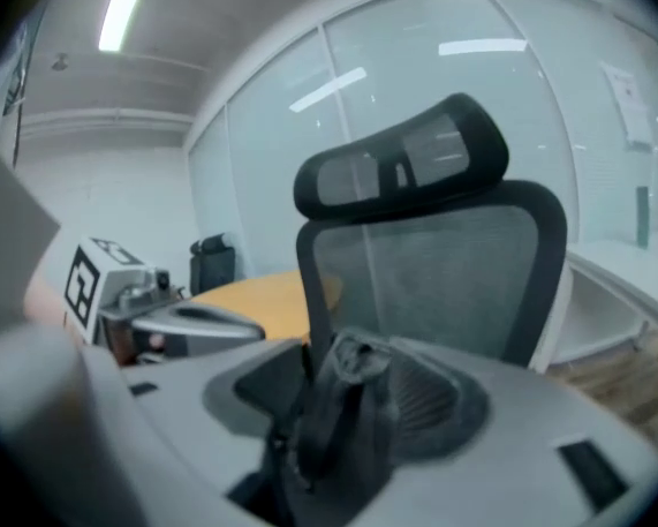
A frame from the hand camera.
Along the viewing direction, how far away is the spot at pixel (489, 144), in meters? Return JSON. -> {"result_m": 0.119}
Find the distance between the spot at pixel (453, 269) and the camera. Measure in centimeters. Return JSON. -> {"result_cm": 26.0}
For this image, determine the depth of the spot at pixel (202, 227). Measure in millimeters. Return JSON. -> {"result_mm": 1875}
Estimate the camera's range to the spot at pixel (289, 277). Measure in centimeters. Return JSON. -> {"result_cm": 104.4}
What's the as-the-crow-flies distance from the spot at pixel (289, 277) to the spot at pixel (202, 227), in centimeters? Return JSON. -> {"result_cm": 164.5}
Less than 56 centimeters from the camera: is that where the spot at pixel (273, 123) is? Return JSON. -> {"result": false}
